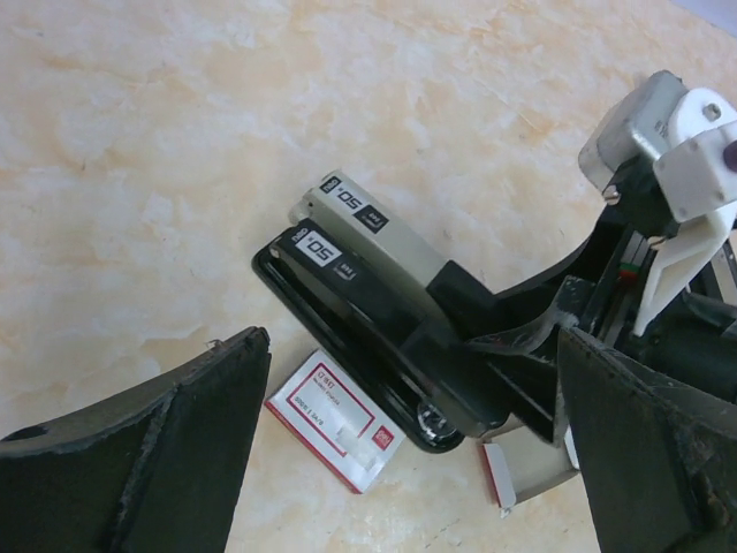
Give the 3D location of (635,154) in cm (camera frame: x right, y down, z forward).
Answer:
(7.9, -3.6, 14.0)

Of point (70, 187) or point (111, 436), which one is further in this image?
point (70, 187)

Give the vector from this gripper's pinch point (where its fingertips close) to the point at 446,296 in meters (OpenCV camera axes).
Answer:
(0.027, -0.009, 0.108)

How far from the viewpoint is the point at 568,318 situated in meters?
0.171

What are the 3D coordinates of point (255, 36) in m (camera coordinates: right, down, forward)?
(-0.072, -0.153, 0.323)

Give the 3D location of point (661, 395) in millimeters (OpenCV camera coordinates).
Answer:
(55, 22, 88)

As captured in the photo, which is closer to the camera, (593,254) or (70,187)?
(593,254)

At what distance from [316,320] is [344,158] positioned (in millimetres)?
112

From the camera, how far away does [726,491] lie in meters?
0.065

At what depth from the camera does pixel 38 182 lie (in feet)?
0.827

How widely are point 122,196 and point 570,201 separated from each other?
315mm

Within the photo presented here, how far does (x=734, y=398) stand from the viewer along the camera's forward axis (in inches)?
6.60

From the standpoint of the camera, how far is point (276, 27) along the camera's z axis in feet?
1.087

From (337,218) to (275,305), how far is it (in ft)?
0.193

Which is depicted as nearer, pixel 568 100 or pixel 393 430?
pixel 393 430

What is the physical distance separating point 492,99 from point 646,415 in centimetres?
34.7

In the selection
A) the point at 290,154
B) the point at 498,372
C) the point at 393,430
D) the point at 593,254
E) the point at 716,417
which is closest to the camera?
the point at 716,417

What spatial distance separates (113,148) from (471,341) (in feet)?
0.691

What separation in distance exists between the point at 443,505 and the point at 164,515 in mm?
221

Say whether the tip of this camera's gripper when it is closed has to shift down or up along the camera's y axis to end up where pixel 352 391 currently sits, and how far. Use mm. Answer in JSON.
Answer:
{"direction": "down", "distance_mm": 41}

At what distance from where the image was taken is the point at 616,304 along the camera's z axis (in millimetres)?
175

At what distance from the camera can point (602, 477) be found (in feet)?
0.357

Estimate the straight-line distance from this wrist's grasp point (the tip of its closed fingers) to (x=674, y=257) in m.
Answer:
0.088

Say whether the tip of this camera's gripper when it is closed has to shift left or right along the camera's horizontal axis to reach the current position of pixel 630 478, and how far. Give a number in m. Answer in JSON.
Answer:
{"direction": "right", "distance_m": 0.039}

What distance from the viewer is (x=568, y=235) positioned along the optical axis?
0.377 meters

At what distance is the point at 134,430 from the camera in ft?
0.268

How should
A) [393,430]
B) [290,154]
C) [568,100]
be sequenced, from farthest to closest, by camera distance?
[568,100]
[290,154]
[393,430]
